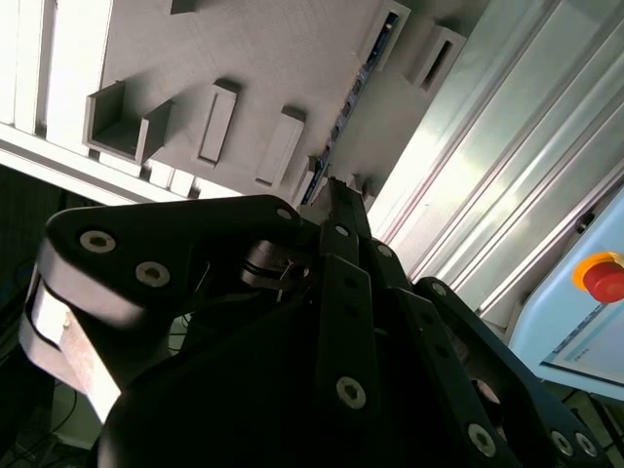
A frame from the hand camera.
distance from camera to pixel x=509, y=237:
12.4 in
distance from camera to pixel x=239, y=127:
10.6 in
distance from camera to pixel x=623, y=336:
13.0 in
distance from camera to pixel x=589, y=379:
14.0 in
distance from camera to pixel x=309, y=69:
9.8 in
